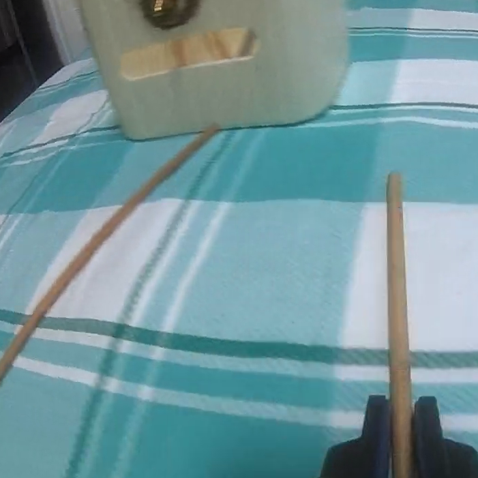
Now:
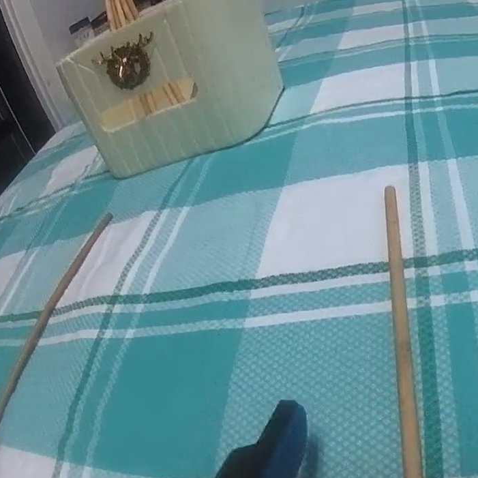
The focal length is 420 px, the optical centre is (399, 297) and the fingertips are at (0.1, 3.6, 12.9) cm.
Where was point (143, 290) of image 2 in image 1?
[164, 326]
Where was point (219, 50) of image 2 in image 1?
[297, 0]
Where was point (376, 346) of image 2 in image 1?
out of view
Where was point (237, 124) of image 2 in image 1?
[298, 98]
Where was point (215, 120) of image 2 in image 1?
[270, 87]
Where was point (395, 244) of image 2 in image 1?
out of view
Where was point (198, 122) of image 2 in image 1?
[247, 86]
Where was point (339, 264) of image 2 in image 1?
[463, 348]
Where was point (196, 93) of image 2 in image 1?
[251, 49]
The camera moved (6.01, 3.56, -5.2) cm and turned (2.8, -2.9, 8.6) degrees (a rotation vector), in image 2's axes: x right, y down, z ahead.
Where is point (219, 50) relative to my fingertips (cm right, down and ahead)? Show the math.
Match in image 1: (297, 0)
Lens distortion: too large to triangulate
Estimated depth ≈ 23.6 cm
Right of the camera ≈ -12.6 cm
Down from the camera ≈ -17.2 cm
From the fingertips = (right, down, depth) − fingertips = (-12.6, -17.2, 23.6) − (0.1, 3.6, 12.9) = (-12.7, -20.8, 10.7) cm
Between the fingers? no
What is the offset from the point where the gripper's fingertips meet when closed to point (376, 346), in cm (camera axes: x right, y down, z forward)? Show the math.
Match in image 1: out of view, so can't triangulate
Estimated depth ≈ 16.3 cm
Right of the camera = (x − centre x) × depth / focal length = (376 − 399) × 16.3 / 420 = -0.9 cm
Down from the camera = (y − centre y) × depth / focal length = (346 − 297) × 16.3 / 420 = 1.9 cm
From the fingertips = (right, down, depth) − fingertips = (-0.9, 1.9, 16.3) − (0.1, 3.6, 12.9) = (-1.0, -1.7, 3.4) cm
Between the fingers? no
